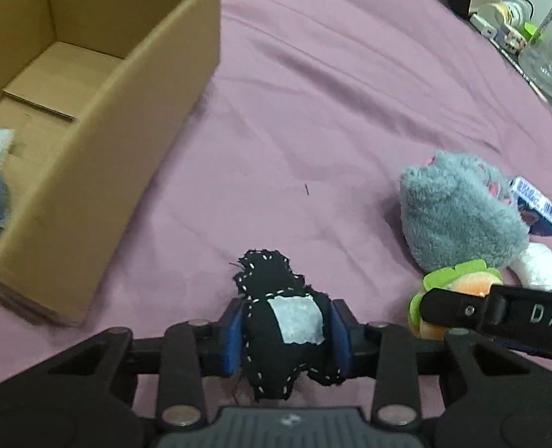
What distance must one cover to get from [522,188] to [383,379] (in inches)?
9.28

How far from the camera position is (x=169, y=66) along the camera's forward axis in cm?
16.7

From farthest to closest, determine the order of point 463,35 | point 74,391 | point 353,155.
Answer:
point 463,35
point 353,155
point 74,391

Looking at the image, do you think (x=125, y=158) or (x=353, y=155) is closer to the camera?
(x=125, y=158)

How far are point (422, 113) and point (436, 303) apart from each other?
198 millimetres

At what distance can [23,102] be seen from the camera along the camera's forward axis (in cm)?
21.5

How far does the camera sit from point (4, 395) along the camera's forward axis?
0.06 meters

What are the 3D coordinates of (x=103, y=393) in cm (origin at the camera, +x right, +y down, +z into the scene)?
(-3.5, 3.4, 6.3)

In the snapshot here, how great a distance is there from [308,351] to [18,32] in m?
0.29

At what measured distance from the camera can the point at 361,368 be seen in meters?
0.10

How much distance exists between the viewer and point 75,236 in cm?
13.7

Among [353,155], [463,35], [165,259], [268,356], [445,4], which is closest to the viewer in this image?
[268,356]

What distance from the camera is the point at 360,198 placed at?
24.7 cm

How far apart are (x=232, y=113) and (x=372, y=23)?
21.6 centimetres

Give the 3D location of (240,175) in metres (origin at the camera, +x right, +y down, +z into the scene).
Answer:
(-0.023, -0.031, 0.235)

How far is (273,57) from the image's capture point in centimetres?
29.0

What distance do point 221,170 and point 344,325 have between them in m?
0.15

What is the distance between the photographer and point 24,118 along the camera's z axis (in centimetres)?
21.1

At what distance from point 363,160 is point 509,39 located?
1.726 ft

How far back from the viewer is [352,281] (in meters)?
0.22

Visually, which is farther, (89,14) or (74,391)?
(89,14)

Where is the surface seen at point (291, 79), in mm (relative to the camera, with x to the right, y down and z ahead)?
(12, -117, 284)

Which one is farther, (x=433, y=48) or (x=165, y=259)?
(x=433, y=48)
